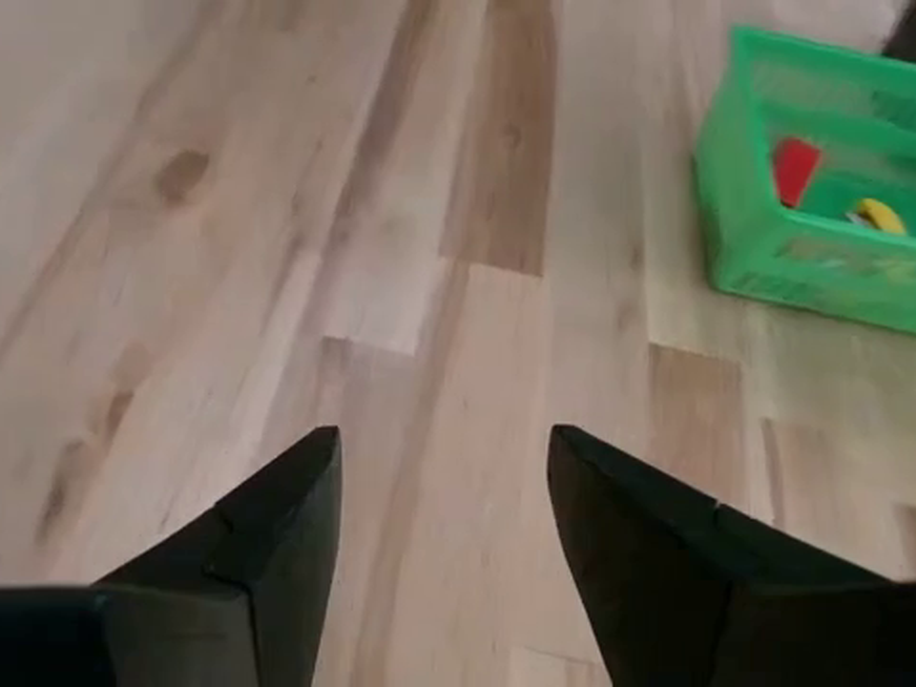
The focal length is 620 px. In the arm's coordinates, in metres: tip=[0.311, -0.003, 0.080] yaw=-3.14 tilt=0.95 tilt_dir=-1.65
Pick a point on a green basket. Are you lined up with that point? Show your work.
Green basket: pixel (894, 115)
Spot straight below the gripper: (395, 574)
Gap right in the picture ≈ 0.218 m
Gap up in the picture ≈ 0.197 m
Picture right, in the arm's axes = (cos(yaw), sin(yaw)) = (cos(-3.14), sin(-3.14)) = (-1.000, -0.002)
Picture up, in the arm's axes = (-sin(yaw), cos(yaw)) = (0.002, -1.000)
Move = gap right * picture right + gap up * picture up = 0.218 * (-1.000, -0.002) + 0.197 * (0.002, -1.000) = (-0.218, -0.197) m
Goal = tip + move = (0.311, -0.003) + (-0.218, -0.197) = (0.093, -0.200) m
Length of the move = sqrt((-0.218)^2 + (-0.197)^2) = 0.294 m
Lined up (within 0.02 m)? 0.294 >= 0.02, so no
